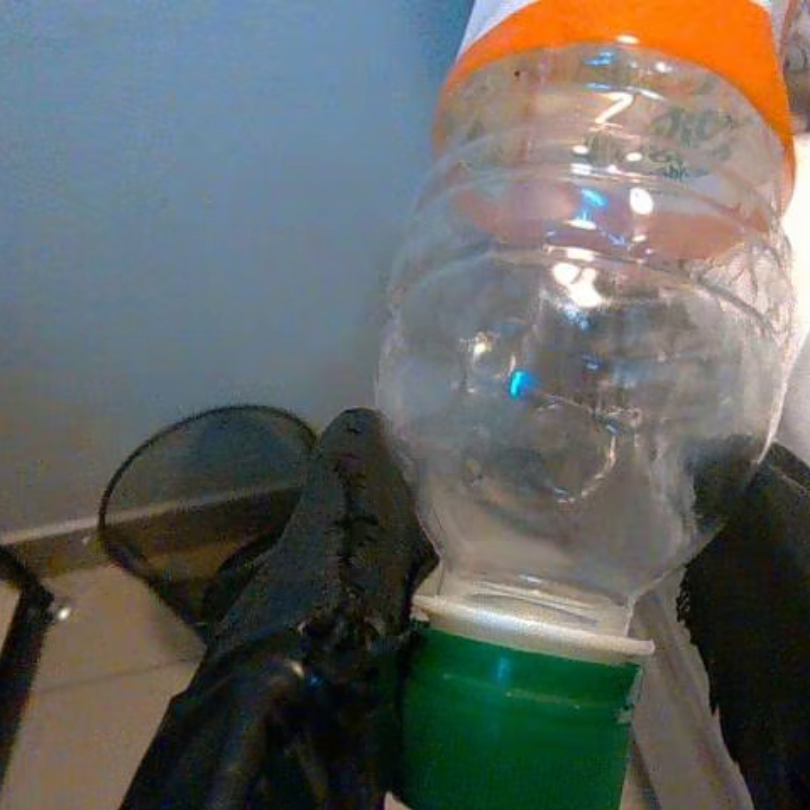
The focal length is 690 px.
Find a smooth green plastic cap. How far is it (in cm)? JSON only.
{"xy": [509, 731], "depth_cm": 6.5}
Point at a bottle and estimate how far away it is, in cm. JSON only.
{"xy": [580, 381], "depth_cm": 7.0}
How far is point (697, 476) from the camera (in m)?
0.074
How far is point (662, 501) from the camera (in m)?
0.072
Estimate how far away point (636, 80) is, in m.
0.079
